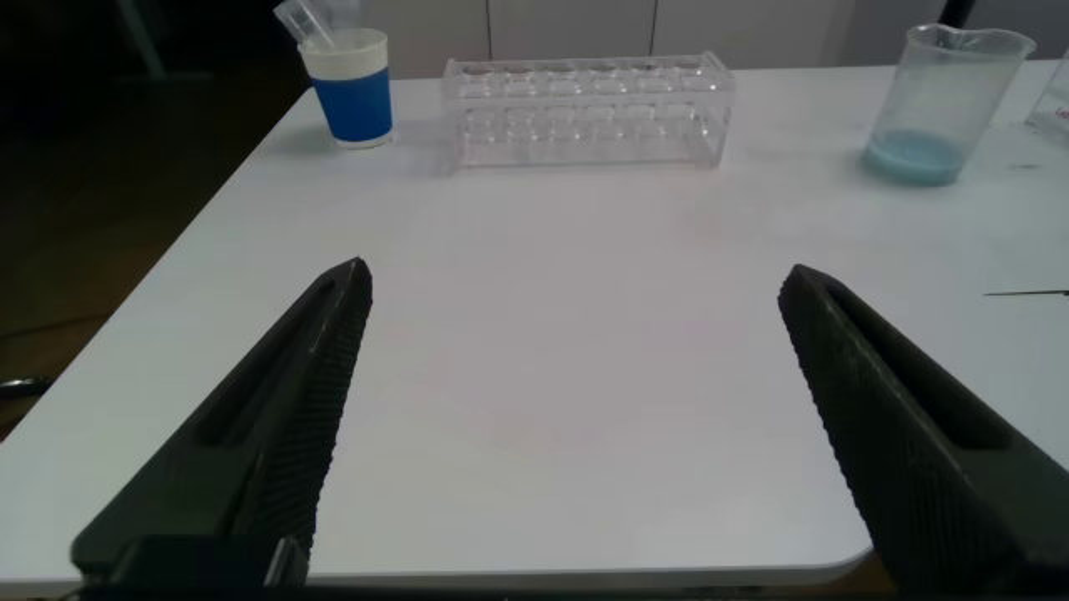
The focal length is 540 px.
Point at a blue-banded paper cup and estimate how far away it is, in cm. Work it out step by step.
Location: (346, 69)
Edges: (338, 32), (380, 143)
Size in the image = √((380 - 338)² + (143 - 32)²) = 119 px
Physical size ≈ 10.5 cm
Depth = focal length · physical size / size in the image = 540 · 10.5 / 119 = 47.6 cm
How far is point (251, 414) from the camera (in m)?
0.08
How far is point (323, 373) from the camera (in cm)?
9.3
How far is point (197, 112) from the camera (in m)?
2.60
